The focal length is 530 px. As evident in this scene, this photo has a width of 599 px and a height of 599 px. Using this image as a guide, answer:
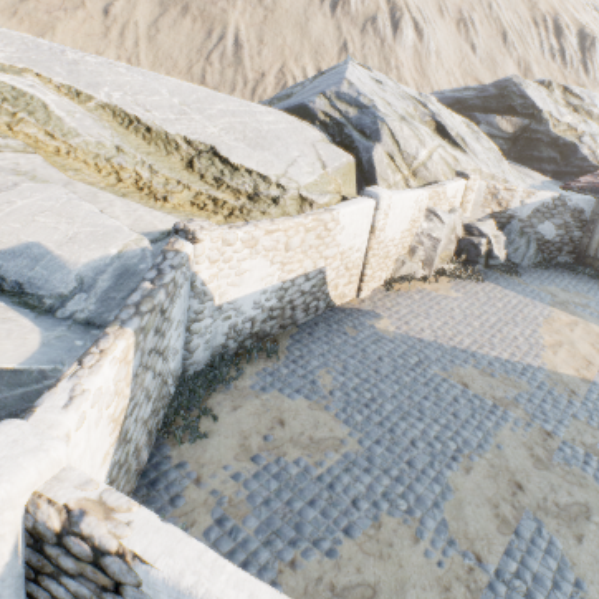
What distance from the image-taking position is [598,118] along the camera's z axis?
31890 millimetres

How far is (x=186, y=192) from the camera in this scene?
14.1 metres

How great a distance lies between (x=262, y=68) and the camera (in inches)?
1658

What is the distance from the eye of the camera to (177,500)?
8620 mm

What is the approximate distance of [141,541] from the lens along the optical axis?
441 cm

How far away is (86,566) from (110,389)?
7.42ft

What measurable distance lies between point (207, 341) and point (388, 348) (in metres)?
4.72

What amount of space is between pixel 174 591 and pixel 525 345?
1269 centimetres

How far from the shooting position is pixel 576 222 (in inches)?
805

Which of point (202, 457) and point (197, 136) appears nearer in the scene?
point (202, 457)

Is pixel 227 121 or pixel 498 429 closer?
pixel 498 429

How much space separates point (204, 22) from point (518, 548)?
45913 millimetres

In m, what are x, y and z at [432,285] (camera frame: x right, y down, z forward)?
(4.48, -0.56, 17.36)

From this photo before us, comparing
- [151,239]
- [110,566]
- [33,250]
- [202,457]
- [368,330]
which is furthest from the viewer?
[368,330]

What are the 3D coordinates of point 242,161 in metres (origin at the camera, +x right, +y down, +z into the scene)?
(-1.58, -4.02, 14.88)

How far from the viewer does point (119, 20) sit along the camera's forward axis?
139 ft

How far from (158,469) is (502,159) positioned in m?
21.1

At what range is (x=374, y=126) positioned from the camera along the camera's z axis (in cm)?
1867

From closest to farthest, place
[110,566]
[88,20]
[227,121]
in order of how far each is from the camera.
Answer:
[110,566] < [227,121] < [88,20]

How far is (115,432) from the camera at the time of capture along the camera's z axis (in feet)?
23.1

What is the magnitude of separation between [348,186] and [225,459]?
11734 mm

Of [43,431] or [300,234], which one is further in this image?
[300,234]

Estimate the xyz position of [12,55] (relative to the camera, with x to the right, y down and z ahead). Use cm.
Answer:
(-705, -610, 1298)
